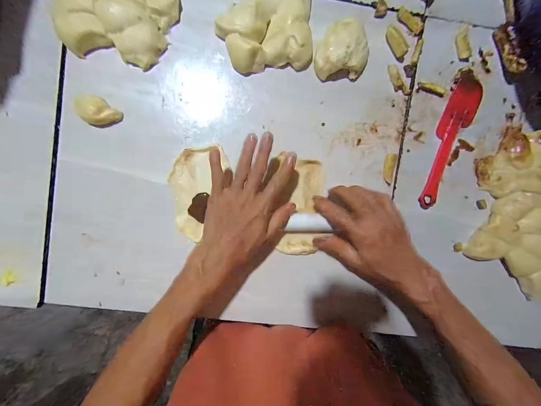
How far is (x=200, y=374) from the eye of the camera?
272 millimetres

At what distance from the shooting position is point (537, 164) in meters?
0.353

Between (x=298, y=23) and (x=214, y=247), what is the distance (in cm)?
32.4

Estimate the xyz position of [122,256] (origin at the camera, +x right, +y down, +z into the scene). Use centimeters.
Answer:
(-22.5, 8.2, 34.8)

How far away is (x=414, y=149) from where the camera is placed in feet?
1.182

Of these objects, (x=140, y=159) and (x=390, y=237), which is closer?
(x=390, y=237)

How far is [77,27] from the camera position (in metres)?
0.306

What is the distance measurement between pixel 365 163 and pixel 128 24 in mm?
382

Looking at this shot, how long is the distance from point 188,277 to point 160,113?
245 millimetres

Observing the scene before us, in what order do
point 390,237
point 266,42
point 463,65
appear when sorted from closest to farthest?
point 390,237 < point 266,42 < point 463,65

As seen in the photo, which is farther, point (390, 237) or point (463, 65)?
point (463, 65)

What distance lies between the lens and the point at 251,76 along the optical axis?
0.335 meters

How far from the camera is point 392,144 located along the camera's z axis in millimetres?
355

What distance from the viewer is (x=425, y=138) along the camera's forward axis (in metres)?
0.358

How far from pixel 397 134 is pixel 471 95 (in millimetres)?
126

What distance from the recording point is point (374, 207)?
11.61 inches

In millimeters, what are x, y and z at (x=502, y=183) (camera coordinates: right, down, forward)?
(366, -31, 361)

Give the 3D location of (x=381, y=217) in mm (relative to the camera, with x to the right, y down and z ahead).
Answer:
(141, 18, 290)

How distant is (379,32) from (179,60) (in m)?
0.295

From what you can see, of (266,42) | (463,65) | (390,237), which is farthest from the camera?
(463,65)

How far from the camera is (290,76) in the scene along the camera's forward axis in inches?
13.41

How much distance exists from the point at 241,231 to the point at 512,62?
468 millimetres

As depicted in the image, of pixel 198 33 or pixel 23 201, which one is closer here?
pixel 198 33
